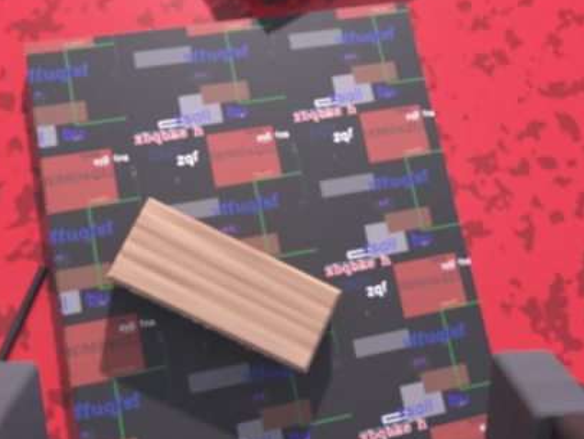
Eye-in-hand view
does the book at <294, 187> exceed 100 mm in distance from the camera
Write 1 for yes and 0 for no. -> 1
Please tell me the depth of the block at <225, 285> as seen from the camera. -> Roughly 222 mm
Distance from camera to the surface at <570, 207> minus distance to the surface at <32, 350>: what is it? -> Roughly 47 mm
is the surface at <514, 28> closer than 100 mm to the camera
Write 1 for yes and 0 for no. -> 0
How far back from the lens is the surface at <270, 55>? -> Roughly 262 mm
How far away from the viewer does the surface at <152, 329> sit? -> Roughly 234 mm
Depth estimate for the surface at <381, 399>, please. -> Roughly 243 mm
